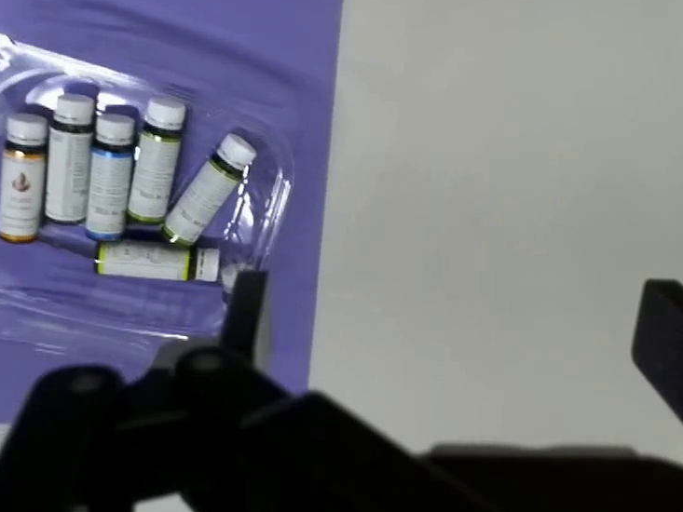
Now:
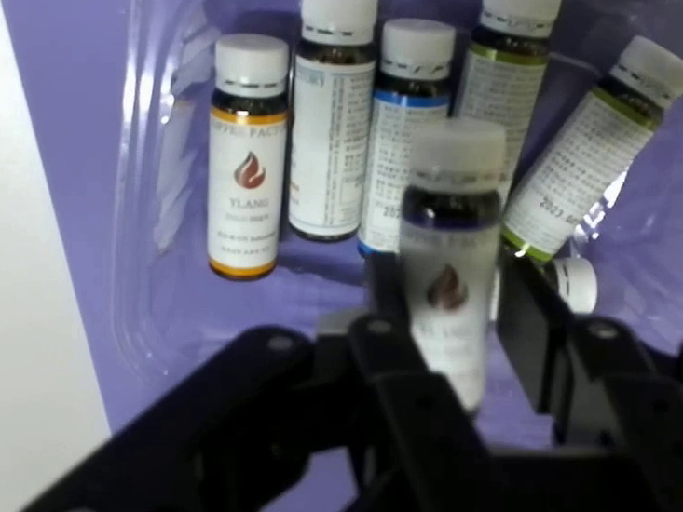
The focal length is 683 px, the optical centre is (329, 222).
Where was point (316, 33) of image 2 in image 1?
[59, 117]
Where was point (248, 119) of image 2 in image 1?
[22, 155]
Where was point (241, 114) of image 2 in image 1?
[18, 153]
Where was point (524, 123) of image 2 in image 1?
[168, 170]
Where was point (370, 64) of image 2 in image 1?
[88, 134]
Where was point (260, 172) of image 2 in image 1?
[27, 183]
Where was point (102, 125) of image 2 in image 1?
out of view
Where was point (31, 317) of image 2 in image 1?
out of view
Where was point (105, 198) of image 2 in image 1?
out of view
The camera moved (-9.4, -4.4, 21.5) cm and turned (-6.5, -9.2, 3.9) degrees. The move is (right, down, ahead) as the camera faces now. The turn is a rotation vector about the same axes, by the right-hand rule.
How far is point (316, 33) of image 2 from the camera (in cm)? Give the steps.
Same point in image 1: (59, 117)
Lens distortion: small
Without the rotation = (59, 117) rotated by (6.5, 9.2, -3.9) degrees = (166, 58)
Disparity in x = 166 − 316 = -150 px
Pixels from centre = 166 − 329 = -163 px
Depth = (focal length × move right − pixels from centre × move ahead) / disparity = (683 × (-9.4) − (-163) × 21.5) / (-150) = (-6420.2 − (-3504.5)) / (-150) = -2915.7 / (-150) = 19.4 cm
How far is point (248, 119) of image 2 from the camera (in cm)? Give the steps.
Same point in image 1: (22, 155)
Lens distortion: small
Without the rotation = (22, 155) rotated by (6.5, 9.2, -3.9) degrees = (136, 98)
Disparity in x = 136 − 248 = -112 px
Pixels from centre = 136 − 329 = -193 px
Depth = (focal length × move right − pixels from centre × move ahead) / disparity = (683 × (-9.4) − (-193) × 21.5) / (-112) = (-6420.2 − (-4149.5)) / (-112) = -2270.7 / (-112) = 20.3 cm
